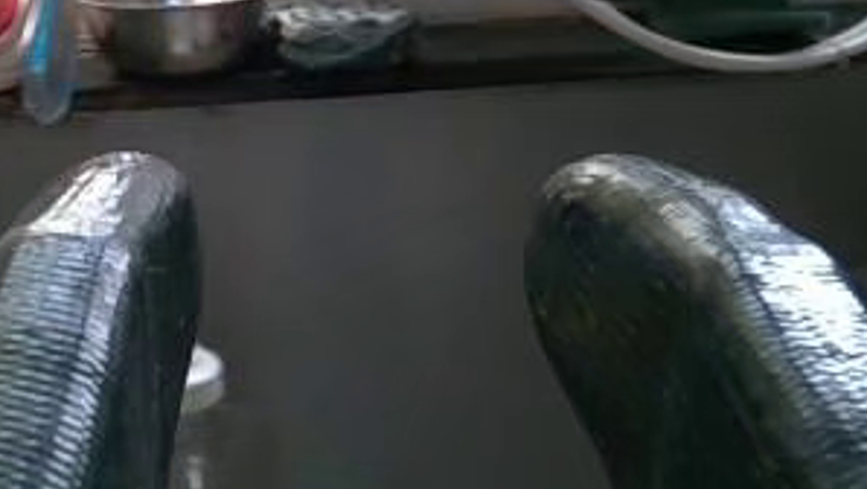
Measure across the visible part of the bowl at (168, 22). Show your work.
True size ≈ 6.4 cm
Endpoints: (92, 27), (264, 17)
Apparent size = √((264 − 92)² + (27 − 17)²) = 172 px
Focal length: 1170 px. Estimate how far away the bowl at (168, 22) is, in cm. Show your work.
Depth = focal length × true size ÷ apparent size = 1170 × 6.4 ÷ 172 = 43.5 cm
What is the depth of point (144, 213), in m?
0.086
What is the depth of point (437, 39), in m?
0.460
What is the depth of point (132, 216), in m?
0.083
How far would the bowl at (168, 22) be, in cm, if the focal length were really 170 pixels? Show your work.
Depth = focal length × true size ÷ apparent size = 170 × 6.4 ÷ 172 = 6.3 cm
